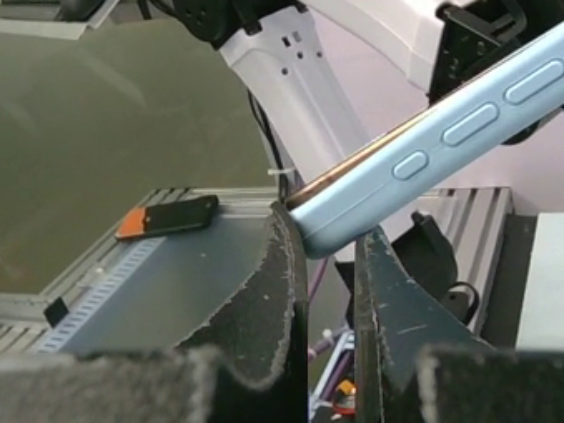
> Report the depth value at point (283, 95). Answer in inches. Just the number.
18.8
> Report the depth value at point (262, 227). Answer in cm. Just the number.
90.1
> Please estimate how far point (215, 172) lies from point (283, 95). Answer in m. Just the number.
0.790
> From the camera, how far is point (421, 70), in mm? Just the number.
340
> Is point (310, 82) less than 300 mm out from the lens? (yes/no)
no
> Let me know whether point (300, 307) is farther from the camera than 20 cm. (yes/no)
no
